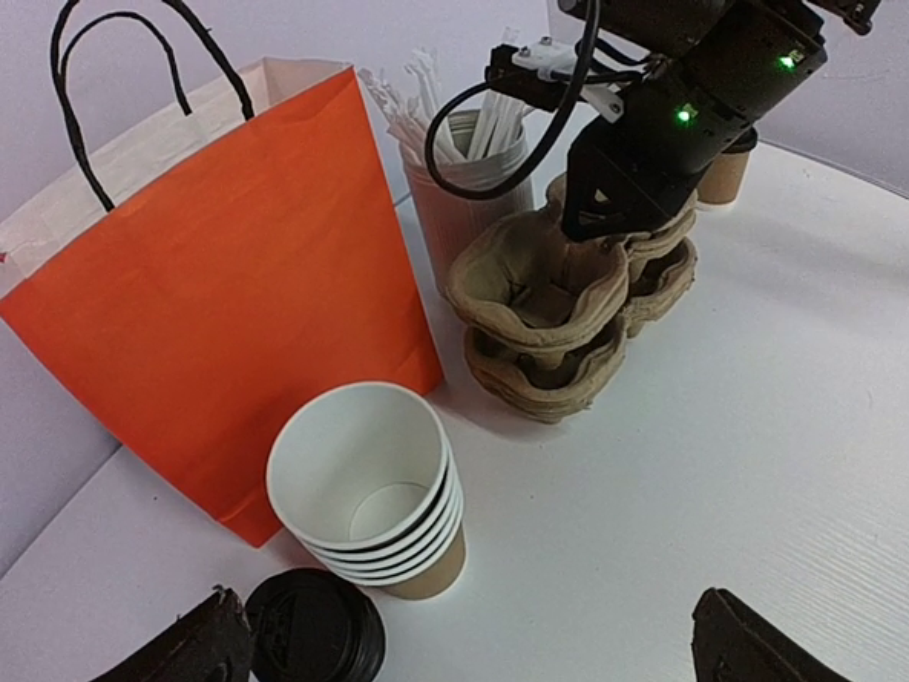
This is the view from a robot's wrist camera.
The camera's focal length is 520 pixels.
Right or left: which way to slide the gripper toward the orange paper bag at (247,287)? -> left
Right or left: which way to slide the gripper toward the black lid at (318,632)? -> left
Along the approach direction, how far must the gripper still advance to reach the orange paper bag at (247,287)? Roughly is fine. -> approximately 0.18 meters
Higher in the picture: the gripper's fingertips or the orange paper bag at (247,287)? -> the orange paper bag at (247,287)
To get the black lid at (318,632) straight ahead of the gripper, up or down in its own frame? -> down
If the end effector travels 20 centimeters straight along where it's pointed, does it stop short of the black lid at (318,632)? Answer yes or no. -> no
